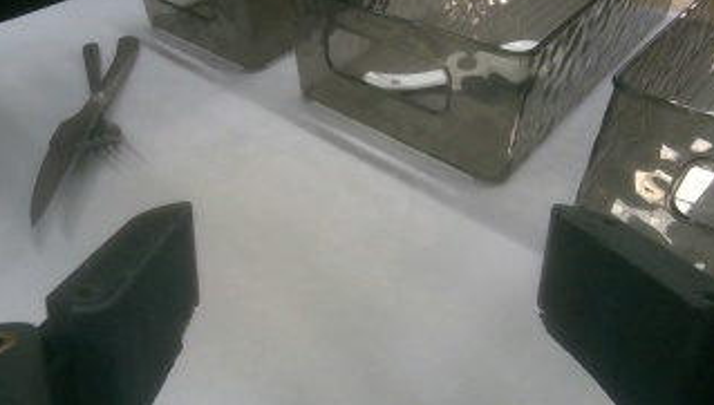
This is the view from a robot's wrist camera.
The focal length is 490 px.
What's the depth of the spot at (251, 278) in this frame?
About 22.3 centimeters.
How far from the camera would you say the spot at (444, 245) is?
About 23.3 centimeters.
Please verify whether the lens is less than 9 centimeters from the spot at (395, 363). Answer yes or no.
No.
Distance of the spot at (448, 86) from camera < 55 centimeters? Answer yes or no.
Yes.
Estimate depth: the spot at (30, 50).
About 39.5 centimeters.
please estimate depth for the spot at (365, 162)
About 27.8 centimeters.
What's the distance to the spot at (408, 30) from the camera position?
About 23.3 centimeters.
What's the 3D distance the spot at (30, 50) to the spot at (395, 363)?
About 40.7 centimeters.
